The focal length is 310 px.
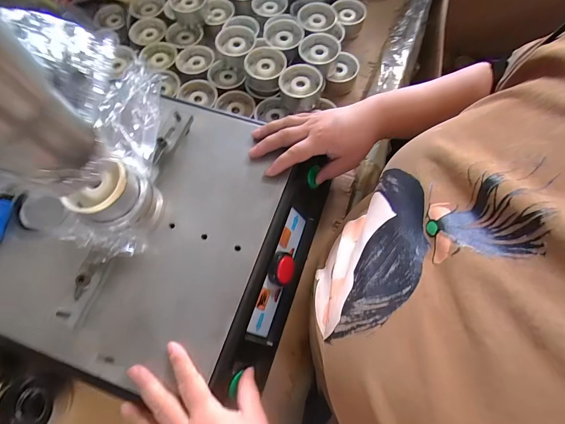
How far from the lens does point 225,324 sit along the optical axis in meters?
0.349

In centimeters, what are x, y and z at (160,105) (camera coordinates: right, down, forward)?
(-17.8, -15.4, 45.0)

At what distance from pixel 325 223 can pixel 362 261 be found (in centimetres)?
20.3

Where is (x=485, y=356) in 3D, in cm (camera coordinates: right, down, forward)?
(10.2, 7.3, 15.6)

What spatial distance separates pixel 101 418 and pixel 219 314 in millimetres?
226

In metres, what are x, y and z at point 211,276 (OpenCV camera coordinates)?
(-0.087, 0.078, 0.374)

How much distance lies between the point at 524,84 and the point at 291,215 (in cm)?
28.0

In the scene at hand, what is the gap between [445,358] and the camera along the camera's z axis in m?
0.171

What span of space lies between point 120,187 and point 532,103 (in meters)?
0.364

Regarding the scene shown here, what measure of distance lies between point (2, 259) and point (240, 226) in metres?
0.297

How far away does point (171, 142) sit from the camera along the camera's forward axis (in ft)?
1.350

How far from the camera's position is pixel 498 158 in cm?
21.4

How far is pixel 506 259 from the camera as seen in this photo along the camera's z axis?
17.5 cm

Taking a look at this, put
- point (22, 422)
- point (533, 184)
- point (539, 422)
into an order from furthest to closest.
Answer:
point (22, 422) > point (533, 184) > point (539, 422)

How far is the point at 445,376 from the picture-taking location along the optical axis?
167 millimetres

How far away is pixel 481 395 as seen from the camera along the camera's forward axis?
0.150m

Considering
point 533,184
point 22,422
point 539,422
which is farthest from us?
point 22,422

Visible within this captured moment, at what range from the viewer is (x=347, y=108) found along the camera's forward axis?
1.390ft

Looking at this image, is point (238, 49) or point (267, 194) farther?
point (238, 49)

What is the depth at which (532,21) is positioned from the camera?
0.934m

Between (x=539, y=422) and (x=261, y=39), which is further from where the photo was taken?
(x=261, y=39)

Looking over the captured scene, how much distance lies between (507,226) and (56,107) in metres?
0.325

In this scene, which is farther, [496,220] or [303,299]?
[303,299]
